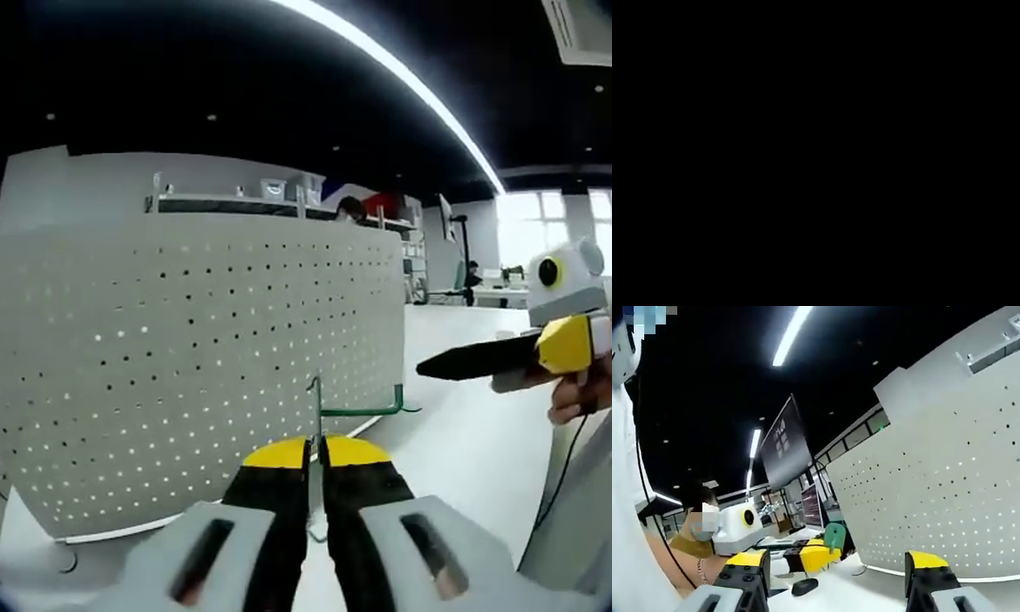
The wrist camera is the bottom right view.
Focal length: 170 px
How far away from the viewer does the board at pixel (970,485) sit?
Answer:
Roughly 18.7 centimetres.
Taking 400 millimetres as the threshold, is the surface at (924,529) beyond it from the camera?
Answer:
No
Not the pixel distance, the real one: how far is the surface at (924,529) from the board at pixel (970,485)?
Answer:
About 14.0 centimetres apart.
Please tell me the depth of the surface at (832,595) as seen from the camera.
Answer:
37.1 centimetres or so.
